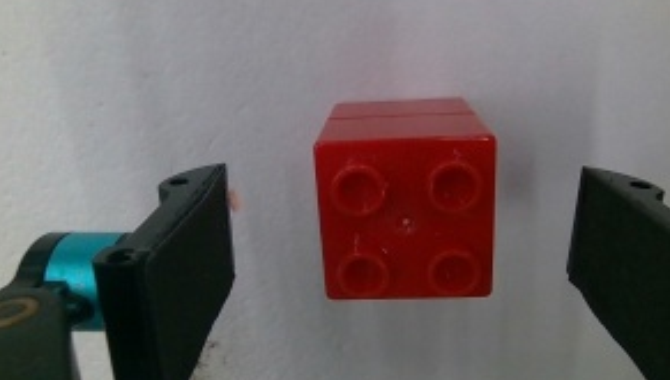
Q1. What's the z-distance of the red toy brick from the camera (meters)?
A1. Approximately 0.084 m

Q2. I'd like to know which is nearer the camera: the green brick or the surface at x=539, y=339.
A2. I can't answer that: there isn't a green brick in the photo.

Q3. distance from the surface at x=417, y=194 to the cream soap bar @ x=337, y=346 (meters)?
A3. No cream soap bar in view, so I can't say.

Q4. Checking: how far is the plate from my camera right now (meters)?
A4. This image doesn't seem to have a plate in it.

